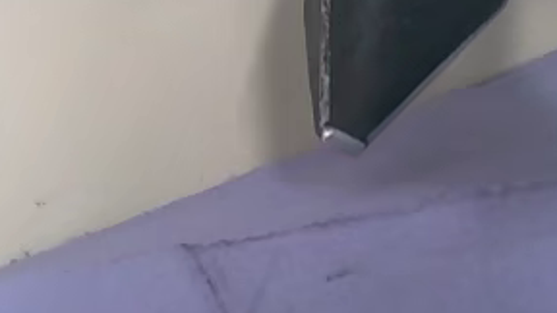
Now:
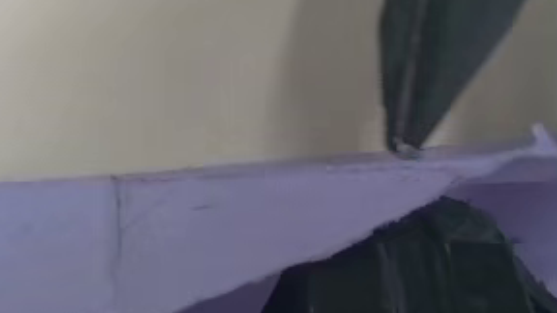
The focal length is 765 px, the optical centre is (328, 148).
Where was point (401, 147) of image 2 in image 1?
moved
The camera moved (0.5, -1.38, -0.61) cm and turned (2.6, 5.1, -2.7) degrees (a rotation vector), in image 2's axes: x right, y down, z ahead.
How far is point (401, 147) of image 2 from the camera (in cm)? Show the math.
In image 1: it moved, so can't triangulate
Estimated depth ~ 10.6 cm
